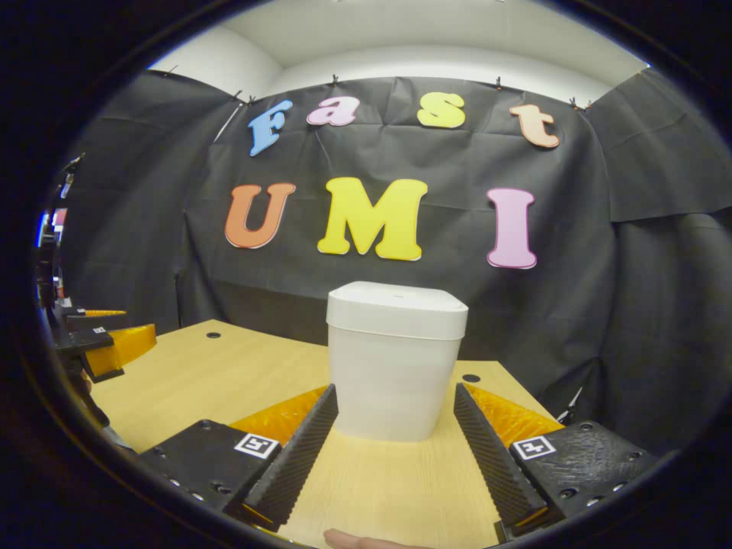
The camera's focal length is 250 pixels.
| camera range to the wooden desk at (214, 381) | 466mm |
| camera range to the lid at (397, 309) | 309mm |
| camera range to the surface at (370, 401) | 339mm |
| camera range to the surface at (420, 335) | 307mm |
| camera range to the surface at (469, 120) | 725mm |
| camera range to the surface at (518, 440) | 63mm |
